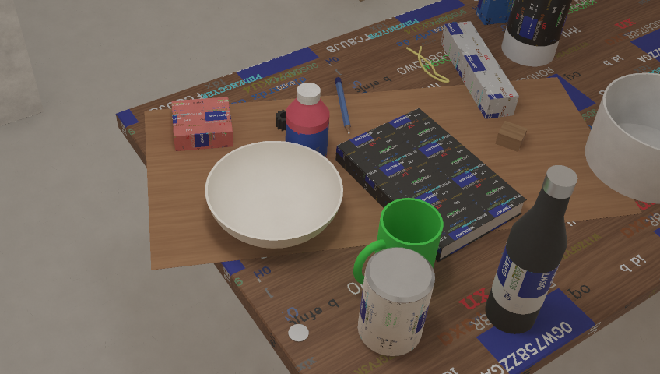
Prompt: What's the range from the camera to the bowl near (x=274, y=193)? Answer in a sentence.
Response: The estimated depth of the bowl near (x=274, y=193) from the camera is 103.4 cm.

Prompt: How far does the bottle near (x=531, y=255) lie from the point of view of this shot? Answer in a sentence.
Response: The range from the camera to the bottle near (x=531, y=255) is 80.8 cm.

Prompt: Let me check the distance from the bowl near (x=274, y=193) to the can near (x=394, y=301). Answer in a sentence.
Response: The bowl near (x=274, y=193) and the can near (x=394, y=301) are 29.5 cm apart.

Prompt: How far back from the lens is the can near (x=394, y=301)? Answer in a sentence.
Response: Relative to the camera, the can near (x=394, y=301) sits at a depth of 79.9 cm.

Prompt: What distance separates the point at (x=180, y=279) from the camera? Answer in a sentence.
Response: Relative to the camera, the point at (x=180, y=279) sits at a depth of 193.2 cm.

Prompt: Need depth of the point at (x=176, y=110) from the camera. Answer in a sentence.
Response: In camera coordinates, the point at (x=176, y=110) has a depth of 110.2 cm.

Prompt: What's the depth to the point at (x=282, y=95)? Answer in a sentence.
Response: The estimated depth of the point at (x=282, y=95) from the camera is 118.5 cm.

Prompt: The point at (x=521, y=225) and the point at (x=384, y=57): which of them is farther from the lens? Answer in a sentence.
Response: Between the point at (x=521, y=225) and the point at (x=384, y=57), the object deeper in the scene is the point at (x=384, y=57).

